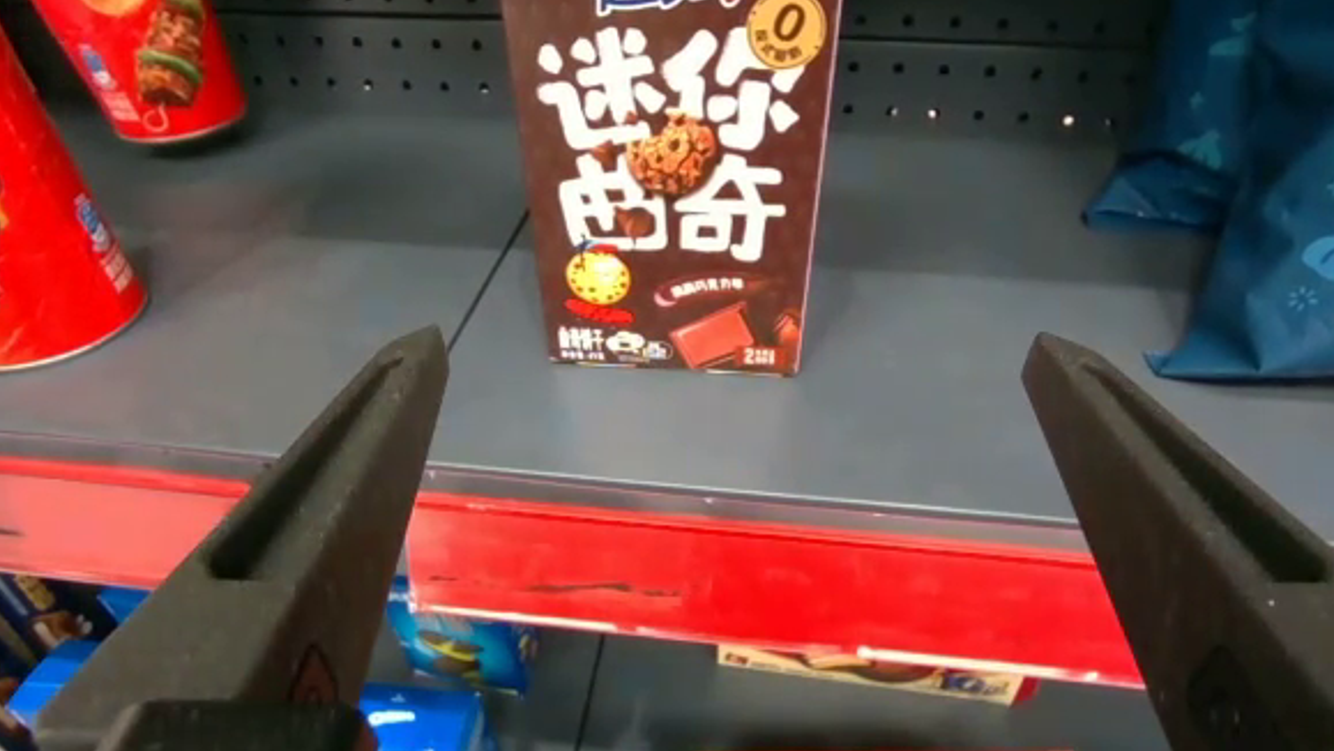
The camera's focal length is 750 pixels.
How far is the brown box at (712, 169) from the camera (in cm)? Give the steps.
Actual size ≈ 9.4 cm
Edge pixels: (528, 169), (821, 169)
Apparent size = 821 − 528 = 293 px
Distance = focal length × actual size / apparent size = 750 × 9.4 / 293 = 24.1 cm
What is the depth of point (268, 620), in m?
0.068
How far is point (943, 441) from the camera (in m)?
0.253
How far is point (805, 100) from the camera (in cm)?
21.9
